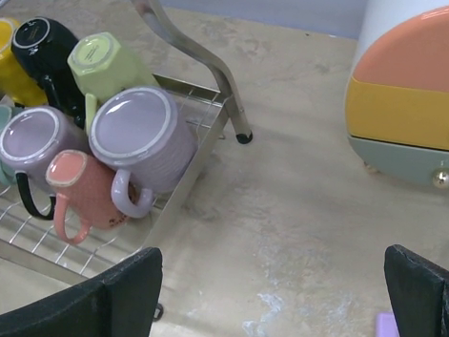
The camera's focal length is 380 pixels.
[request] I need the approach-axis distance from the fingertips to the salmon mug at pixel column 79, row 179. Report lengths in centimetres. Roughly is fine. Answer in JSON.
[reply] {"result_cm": 18}
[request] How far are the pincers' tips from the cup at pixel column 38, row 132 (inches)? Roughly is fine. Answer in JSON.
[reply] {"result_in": 15}
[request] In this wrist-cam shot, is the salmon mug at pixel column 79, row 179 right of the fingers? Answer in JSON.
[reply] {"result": false}
